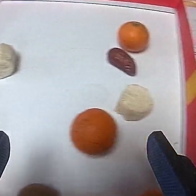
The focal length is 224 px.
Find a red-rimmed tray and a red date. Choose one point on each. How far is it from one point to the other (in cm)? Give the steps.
Red-rimmed tray: pixel (184, 32), depth ≈ 21.6 cm
Red date: pixel (121, 62), depth ≈ 20.1 cm
Gap in the image plane ≈ 8.0 cm
Depth gap = 21.6 − 20.1 = 1.5 cm
Distance = √(gap in the image plane² + depth gap²) = √(8.0² + 1.5²) = 8.1 cm
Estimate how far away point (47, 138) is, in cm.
17.2
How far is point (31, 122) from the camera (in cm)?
18.1
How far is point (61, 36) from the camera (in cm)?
24.9
